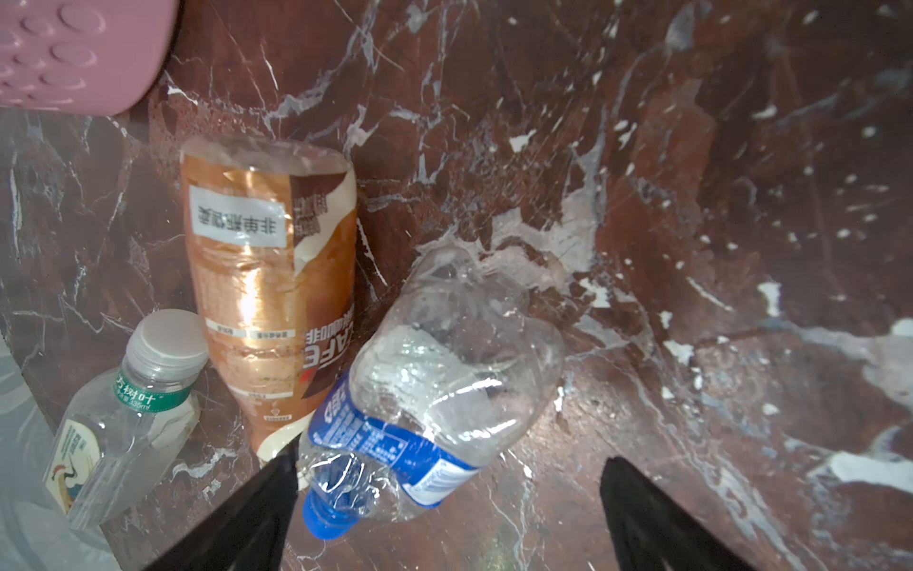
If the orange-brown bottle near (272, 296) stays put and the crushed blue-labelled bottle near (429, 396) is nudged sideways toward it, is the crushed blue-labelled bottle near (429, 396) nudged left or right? left
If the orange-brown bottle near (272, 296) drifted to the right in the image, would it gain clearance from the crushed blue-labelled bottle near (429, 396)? no
